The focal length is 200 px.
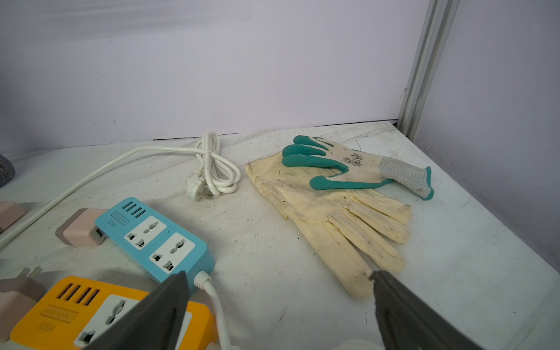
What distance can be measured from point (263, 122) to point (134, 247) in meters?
0.33

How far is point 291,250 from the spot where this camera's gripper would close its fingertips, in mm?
140

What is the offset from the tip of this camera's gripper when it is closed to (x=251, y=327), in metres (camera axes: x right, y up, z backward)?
(-0.023, -0.079, -0.079)

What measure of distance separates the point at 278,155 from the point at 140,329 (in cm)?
31.8

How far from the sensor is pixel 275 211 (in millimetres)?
277

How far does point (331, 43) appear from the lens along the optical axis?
0.38m

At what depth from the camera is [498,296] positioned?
18.1 centimetres

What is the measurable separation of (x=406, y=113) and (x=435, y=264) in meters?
0.34

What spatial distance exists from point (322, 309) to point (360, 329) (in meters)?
0.03

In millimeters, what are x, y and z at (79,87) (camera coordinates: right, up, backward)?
(-403, 160, -398)

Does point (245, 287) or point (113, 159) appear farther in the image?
point (113, 159)

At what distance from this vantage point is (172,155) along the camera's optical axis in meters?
0.42

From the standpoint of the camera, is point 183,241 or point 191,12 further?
point 191,12

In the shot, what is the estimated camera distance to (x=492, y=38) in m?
0.28

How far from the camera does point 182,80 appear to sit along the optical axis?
40.0 centimetres

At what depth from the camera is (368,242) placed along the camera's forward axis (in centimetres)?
21.0

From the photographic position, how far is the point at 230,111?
0.44m

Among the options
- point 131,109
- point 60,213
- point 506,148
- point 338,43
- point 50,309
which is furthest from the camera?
point 131,109

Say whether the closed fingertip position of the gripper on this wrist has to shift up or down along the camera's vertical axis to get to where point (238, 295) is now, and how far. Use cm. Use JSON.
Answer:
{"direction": "down", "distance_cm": 6.4}

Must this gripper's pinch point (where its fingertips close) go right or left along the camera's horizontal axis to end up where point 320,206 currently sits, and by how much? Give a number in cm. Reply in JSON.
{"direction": "right", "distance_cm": 5.8}

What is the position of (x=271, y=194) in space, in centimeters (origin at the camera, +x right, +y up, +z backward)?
(-0.8, -3.0, -27.9)

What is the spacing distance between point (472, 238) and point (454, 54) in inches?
11.72

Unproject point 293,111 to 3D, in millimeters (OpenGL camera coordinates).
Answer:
(39, 128, -448)

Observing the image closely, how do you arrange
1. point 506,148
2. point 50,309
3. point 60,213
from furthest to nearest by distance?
point 60,213 > point 506,148 > point 50,309

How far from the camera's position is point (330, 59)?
394mm

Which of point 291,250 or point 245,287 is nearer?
point 245,287

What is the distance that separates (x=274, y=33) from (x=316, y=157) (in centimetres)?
23.4
